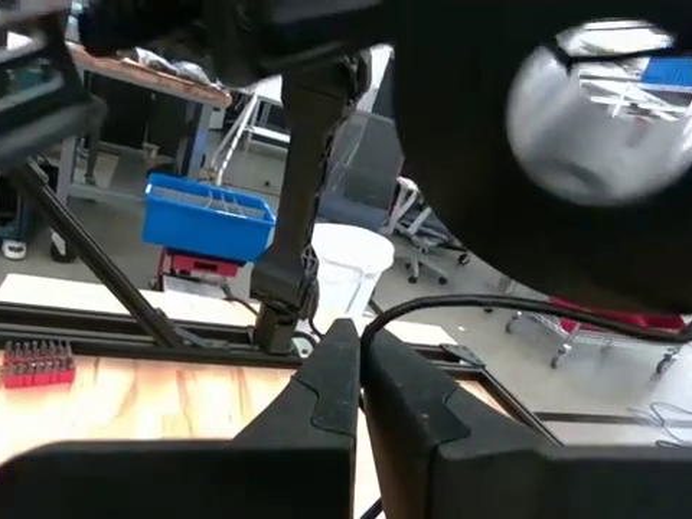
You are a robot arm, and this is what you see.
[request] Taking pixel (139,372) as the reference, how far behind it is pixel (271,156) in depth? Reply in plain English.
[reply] Approximately 4.55m.
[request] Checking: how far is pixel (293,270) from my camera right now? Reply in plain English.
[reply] That's 0.58m.
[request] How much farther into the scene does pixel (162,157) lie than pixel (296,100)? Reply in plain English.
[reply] Around 2.48m deeper.
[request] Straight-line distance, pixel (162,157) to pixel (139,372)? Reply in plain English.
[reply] About 2.71m, straight-line.
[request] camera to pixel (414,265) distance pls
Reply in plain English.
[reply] 3.80m from the camera.
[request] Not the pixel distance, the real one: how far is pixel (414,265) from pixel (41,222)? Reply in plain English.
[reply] About 2.60m, straight-line.
